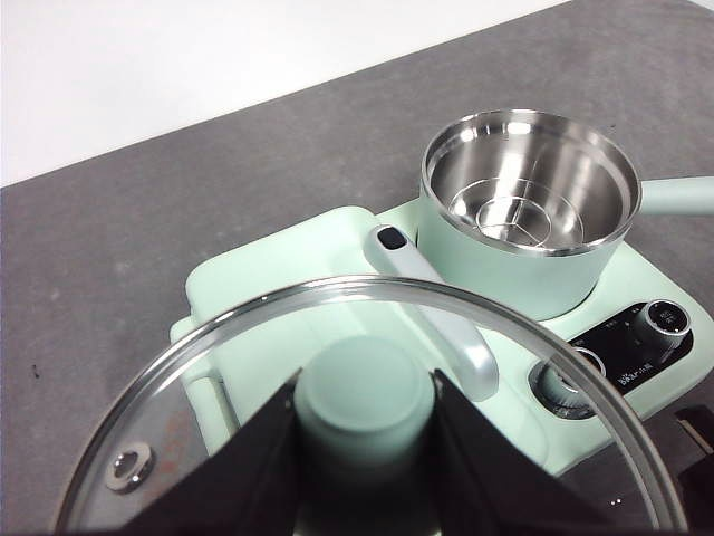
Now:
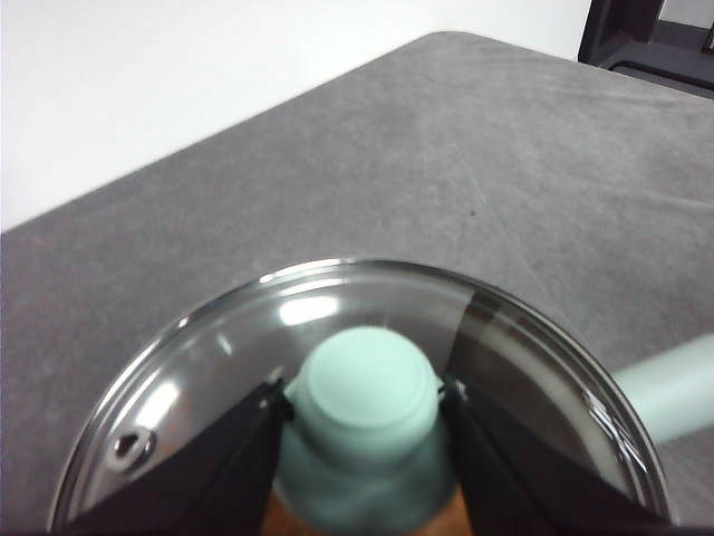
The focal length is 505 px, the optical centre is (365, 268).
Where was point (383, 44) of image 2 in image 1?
out of view
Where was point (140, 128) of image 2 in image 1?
[396, 32]
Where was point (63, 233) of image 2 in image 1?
[344, 93]
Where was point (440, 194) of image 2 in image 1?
[593, 110]
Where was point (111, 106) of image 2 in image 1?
[385, 15]
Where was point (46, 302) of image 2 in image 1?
[338, 128]
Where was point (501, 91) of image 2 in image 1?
[668, 42]
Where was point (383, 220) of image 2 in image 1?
hidden
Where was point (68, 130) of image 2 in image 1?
[359, 27]
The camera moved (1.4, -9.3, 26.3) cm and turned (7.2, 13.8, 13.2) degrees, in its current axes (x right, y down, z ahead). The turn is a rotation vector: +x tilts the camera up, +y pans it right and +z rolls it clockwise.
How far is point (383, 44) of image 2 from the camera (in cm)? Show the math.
In image 1: out of view, so can't triangulate
Depth by eye ≈ 69.7 cm
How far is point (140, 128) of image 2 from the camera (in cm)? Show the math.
In image 1: (396, 32)
Lens distortion: small
Corrected for the turn = (396, 32) rotated by (-7.2, -13.8, -13.2) degrees = (229, 113)
Disparity in x = 229 - 140 = 89 px
Pixels from centre = 229 - 365 = -136 px
Depth = (focal length * move right - pixels from centre * move ahead) / disparity = (505 * 1.4 - (-136) * 26.3) / 89 = (707 - (-3576.8)) / 89 = 4283.8 / 89 = 48.1 cm
